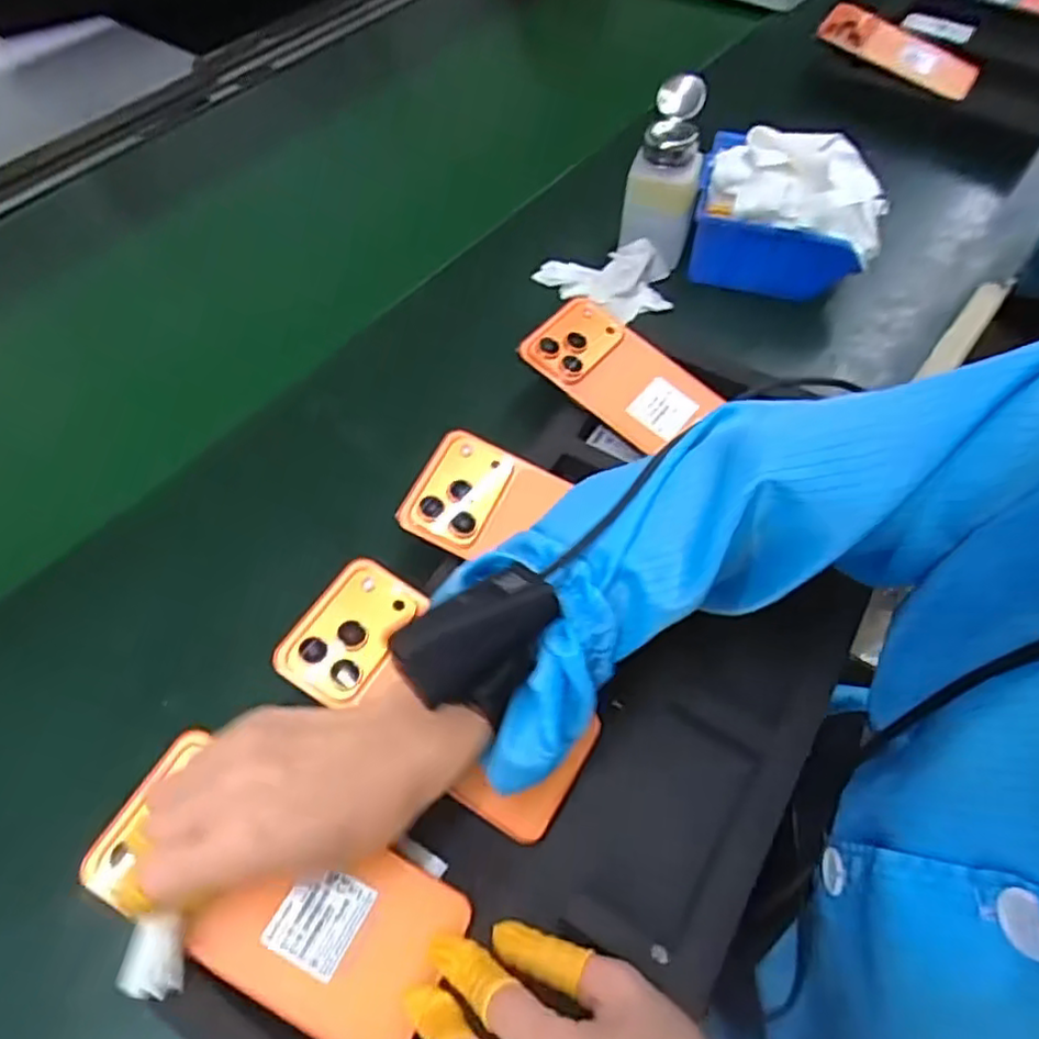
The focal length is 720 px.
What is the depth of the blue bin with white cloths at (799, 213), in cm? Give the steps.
Endpoints: (694, 213), (887, 213)
Real size ≈ 15.4 cm
Size in the image = 887 - 694 = 193 px
Depth = focal length × real size / size in the image = 720 × 15.4 / 193 = 57.5 cm
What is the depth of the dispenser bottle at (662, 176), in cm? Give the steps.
Endpoints: (700, 75), (654, 272)
Real size ≈ 16.0 cm
Size in the image = √((700 - 654)² + (272 - 75)²) = 202 px
Depth = focal length × real size / size in the image = 720 × 16.0 / 202 = 57.0 cm
